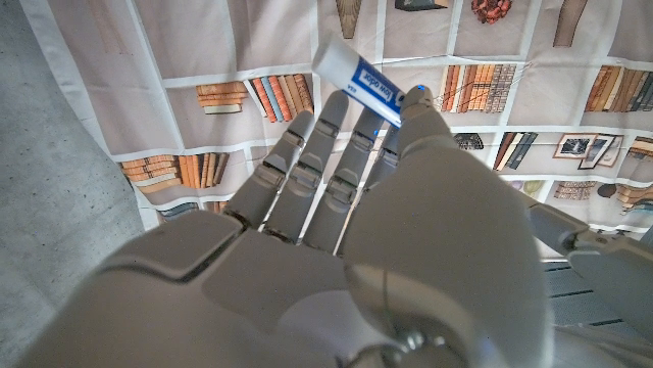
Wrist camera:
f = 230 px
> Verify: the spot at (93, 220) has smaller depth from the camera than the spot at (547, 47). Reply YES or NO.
NO.
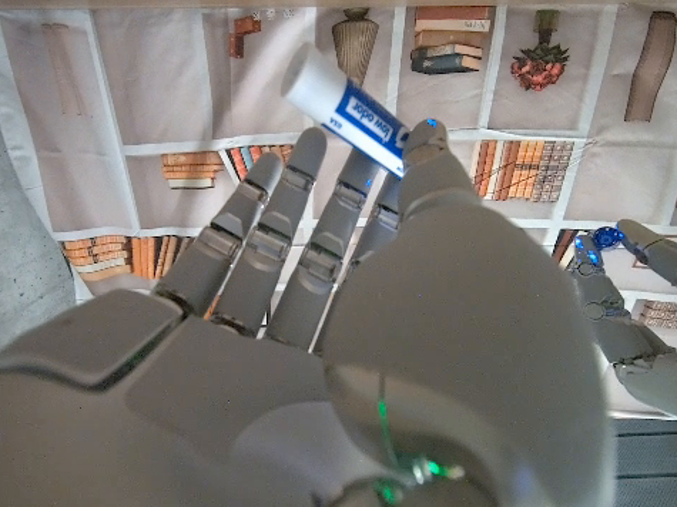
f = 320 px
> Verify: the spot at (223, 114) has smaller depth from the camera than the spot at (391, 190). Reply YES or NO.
NO.
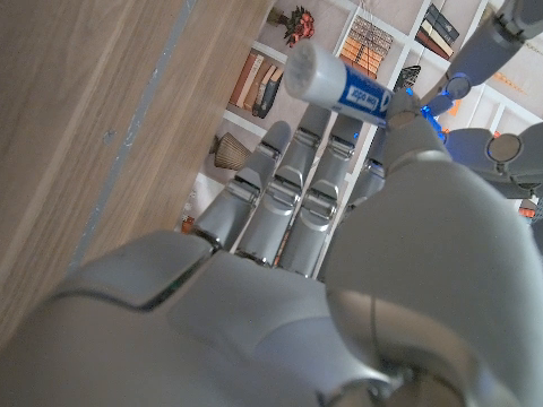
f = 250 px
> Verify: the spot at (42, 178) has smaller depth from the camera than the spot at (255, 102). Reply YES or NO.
YES.
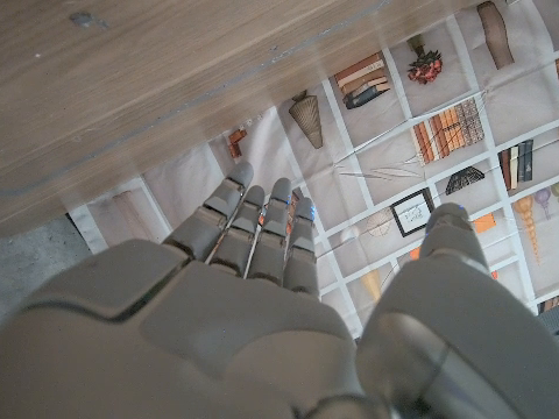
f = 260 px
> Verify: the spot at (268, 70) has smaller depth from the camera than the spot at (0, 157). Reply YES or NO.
NO.
